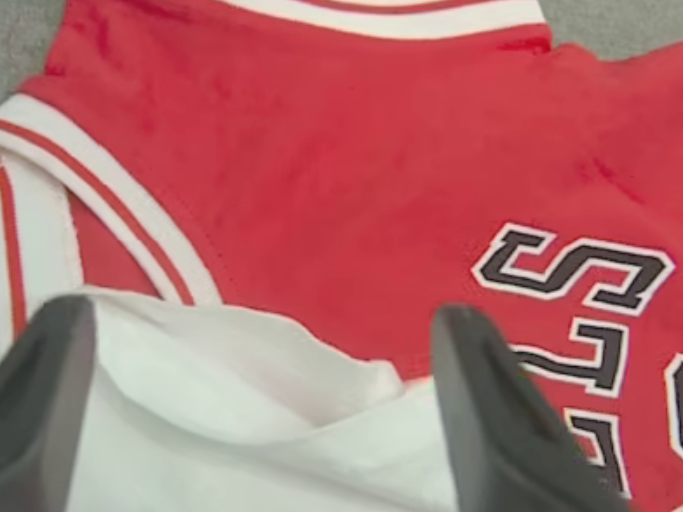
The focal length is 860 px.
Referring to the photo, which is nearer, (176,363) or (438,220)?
(176,363)

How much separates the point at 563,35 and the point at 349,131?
0.385ft

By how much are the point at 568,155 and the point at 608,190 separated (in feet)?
0.07

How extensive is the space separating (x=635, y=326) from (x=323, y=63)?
136 mm

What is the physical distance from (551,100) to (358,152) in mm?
72

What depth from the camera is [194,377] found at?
215mm

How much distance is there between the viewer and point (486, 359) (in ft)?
0.32

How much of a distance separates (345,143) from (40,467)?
20.1 centimetres

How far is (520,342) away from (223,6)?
0.14 metres

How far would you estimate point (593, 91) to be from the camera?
301mm

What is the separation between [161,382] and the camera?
0.21 meters

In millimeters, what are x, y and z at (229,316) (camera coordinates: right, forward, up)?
(-31, 230, -16)

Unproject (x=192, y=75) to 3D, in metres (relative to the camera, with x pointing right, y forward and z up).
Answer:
(-0.046, 0.258, 0.056)

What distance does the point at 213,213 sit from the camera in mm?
248

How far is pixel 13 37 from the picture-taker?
0.25m

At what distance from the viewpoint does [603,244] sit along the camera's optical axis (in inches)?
11.56

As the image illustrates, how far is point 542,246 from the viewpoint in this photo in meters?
0.28

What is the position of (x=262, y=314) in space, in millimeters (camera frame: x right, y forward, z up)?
(-22, 234, -16)

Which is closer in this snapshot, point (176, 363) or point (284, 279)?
point (176, 363)

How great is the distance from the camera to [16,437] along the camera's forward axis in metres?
0.08
